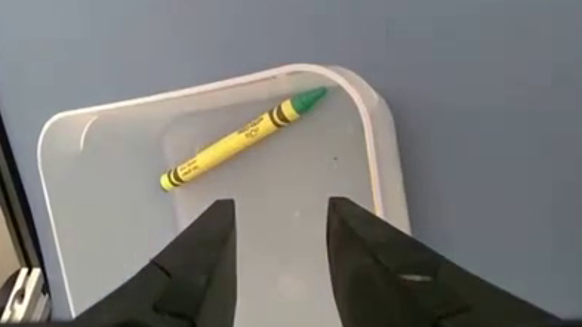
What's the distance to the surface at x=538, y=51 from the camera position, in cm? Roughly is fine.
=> 16cm
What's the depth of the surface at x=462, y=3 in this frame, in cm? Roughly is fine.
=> 17cm
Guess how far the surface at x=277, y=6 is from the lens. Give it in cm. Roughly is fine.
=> 19cm
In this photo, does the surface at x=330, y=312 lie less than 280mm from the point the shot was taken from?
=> yes
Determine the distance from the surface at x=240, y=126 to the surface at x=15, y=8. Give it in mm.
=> 150mm
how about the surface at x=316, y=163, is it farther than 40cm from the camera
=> no
